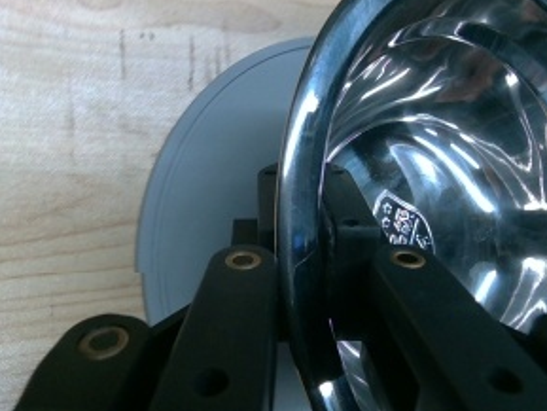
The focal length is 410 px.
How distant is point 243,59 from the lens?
0.442 feet

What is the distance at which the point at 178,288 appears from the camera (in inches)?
4.64

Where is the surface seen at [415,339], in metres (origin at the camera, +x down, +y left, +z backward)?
(0.020, -0.021, -0.060)

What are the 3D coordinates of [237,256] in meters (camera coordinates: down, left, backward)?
(0.010, 0.007, -0.082)

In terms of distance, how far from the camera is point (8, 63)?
0.108 meters

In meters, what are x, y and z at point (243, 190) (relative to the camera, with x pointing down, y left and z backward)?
(-0.005, 0.010, -0.129)

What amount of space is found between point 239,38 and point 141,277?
0.273 ft

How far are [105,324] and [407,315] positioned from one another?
47 mm

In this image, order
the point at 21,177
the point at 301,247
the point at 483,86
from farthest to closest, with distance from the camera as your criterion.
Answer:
1. the point at 483,86
2. the point at 21,177
3. the point at 301,247

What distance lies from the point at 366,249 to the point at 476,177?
0.329ft

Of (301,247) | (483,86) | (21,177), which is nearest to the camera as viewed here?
(301,247)

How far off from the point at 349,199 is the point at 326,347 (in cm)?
3.2

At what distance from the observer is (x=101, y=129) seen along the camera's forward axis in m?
0.116

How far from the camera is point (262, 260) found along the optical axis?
0.263 feet

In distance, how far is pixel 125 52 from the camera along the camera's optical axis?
121 mm

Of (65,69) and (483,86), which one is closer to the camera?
(65,69)

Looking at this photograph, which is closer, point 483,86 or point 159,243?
point 159,243

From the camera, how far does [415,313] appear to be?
0.207 ft

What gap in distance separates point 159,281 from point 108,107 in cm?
5.2

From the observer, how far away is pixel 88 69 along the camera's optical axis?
0.382ft

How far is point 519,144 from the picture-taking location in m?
0.156

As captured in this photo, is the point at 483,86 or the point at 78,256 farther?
the point at 483,86

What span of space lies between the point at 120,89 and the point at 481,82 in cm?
12.2
